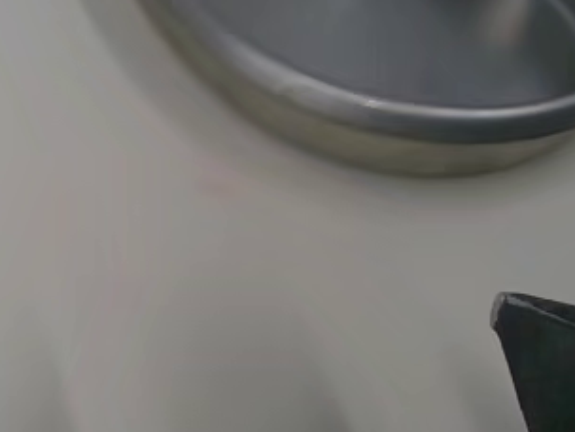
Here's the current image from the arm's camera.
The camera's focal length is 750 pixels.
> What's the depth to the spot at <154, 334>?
Close to 0.128 m.
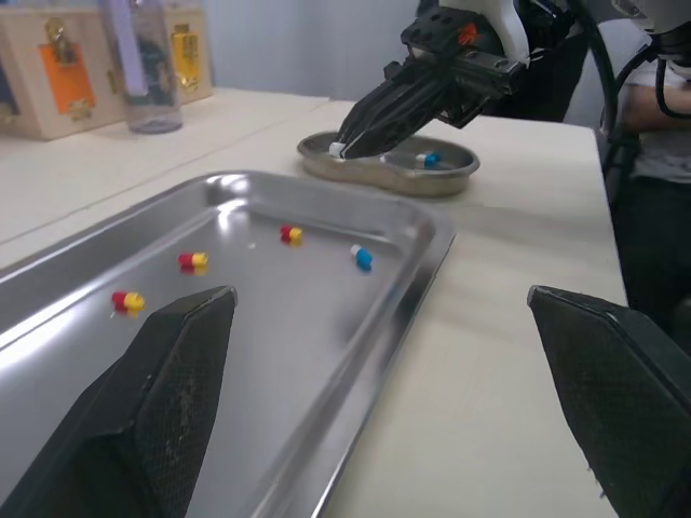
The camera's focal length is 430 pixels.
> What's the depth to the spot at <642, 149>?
Close to 0.941 m.
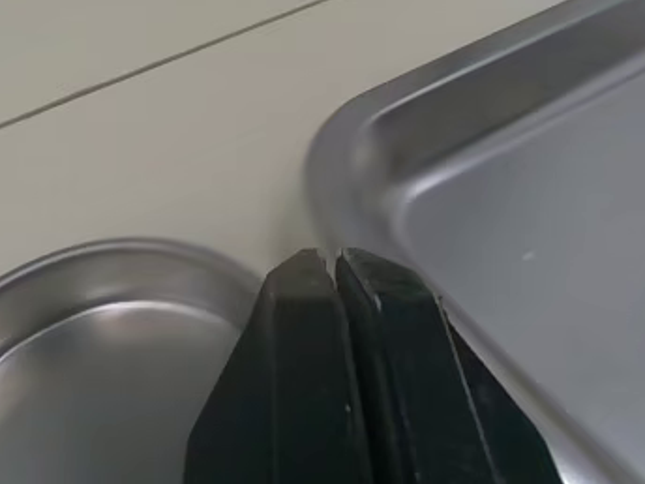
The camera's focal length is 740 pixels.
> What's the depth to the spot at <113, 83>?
Close to 0.269 m.
